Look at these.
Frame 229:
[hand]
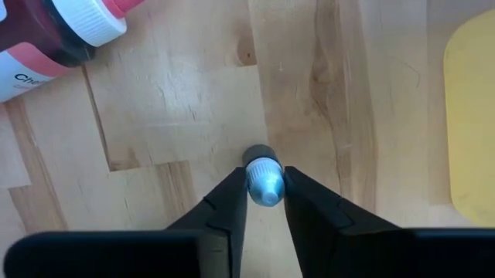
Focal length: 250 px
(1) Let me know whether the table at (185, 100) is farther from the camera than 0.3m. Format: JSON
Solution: {"estimate": false}
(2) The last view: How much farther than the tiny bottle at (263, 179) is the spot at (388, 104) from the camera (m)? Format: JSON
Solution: {"estimate_m": 0.034}
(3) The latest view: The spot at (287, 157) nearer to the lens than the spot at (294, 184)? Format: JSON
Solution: {"estimate": false}
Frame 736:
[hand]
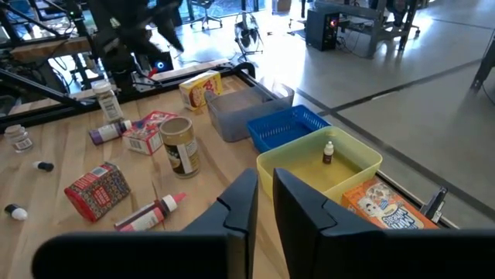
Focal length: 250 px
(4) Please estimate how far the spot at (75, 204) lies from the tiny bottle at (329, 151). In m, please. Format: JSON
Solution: {"estimate_m": 0.452}
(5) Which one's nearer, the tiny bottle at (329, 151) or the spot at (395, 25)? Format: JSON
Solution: {"estimate": "tiny bottle at (329, 151)"}
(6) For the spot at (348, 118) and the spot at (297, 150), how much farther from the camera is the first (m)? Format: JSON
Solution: {"estimate_m": 1.615}
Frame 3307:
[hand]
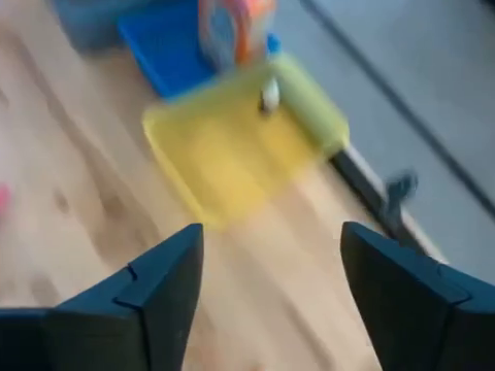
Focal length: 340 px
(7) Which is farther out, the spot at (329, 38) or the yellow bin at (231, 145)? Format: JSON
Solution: {"estimate": "spot at (329, 38)"}
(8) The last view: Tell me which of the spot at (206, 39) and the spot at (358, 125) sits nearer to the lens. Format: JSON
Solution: {"estimate": "spot at (206, 39)"}
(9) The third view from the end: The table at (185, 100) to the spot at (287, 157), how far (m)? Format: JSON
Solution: {"estimate_m": 0.061}
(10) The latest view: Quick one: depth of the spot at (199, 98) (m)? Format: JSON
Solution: {"estimate_m": 0.344}
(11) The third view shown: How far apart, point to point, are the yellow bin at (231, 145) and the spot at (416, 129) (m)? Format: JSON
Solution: {"estimate_m": 1.442}
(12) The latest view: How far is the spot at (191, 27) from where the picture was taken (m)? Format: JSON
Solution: {"estimate_m": 0.426}
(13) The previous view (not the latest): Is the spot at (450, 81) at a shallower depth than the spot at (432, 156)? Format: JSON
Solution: {"estimate": false}
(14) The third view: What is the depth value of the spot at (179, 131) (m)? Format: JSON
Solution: {"estimate_m": 0.372}
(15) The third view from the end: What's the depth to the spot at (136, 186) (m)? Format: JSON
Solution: {"estimate_m": 0.137}
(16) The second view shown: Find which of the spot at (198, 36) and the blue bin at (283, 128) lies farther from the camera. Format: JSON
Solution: {"estimate": "spot at (198, 36)"}
